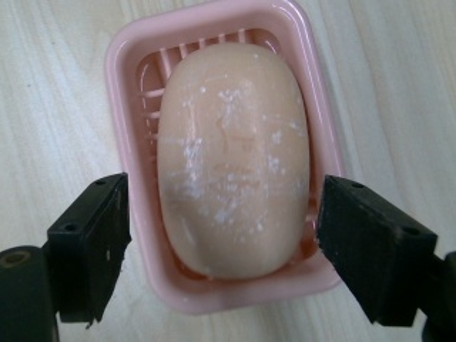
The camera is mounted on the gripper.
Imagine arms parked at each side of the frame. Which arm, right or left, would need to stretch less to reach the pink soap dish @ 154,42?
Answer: left
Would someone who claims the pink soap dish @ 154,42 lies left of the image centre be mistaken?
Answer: no
